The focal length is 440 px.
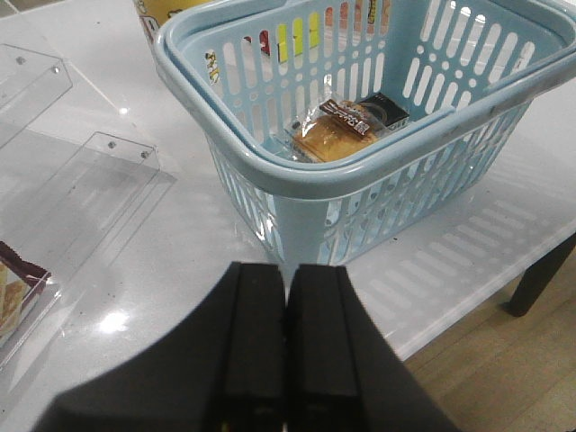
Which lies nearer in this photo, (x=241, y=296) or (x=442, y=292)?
(x=241, y=296)

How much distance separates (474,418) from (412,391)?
1.22m

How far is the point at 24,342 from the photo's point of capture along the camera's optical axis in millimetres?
383

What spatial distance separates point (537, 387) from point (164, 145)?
112.1 centimetres

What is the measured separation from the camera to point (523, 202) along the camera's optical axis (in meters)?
0.48

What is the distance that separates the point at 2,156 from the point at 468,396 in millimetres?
1133

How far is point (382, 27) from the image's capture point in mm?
493

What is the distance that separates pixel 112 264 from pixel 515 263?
0.39m

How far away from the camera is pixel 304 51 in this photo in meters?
0.45

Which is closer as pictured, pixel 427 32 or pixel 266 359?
pixel 266 359

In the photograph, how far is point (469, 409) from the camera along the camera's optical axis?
1101mm

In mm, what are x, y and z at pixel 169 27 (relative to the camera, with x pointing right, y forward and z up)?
(-96, 357, 135)

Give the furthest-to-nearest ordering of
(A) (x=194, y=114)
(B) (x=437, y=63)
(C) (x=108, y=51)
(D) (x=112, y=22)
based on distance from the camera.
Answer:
(D) (x=112, y=22)
(C) (x=108, y=51)
(B) (x=437, y=63)
(A) (x=194, y=114)

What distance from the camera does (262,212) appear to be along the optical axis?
0.37 metres

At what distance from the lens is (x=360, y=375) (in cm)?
7.3

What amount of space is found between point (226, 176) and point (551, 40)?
1.014ft

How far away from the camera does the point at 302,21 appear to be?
0.43 meters

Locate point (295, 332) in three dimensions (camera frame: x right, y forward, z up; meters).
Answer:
(0.001, 0.088, -0.027)

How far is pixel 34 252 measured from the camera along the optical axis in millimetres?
444

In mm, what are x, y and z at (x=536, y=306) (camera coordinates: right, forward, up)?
(708, 1270, -315)

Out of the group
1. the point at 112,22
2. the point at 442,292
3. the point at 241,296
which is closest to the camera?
the point at 241,296

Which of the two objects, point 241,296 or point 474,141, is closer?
point 241,296

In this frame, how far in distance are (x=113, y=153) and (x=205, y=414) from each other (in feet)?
1.70
